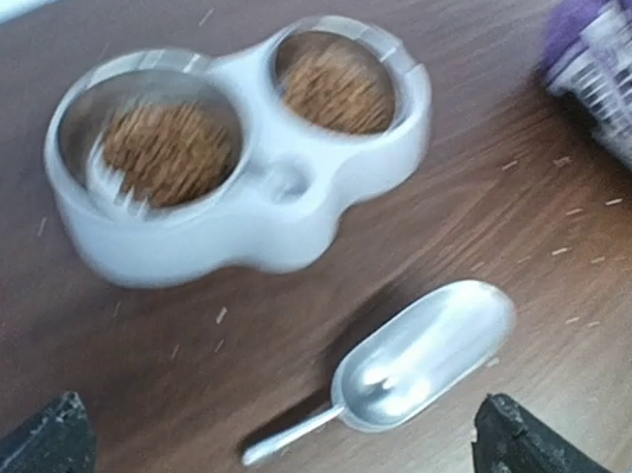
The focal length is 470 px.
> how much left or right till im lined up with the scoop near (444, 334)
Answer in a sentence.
The lateral move that lines the hand up with the scoop is 3.9 in to the right.
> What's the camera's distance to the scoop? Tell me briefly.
The scoop lies at roughly 10.4 in from the camera.
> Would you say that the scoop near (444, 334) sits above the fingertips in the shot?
Yes.
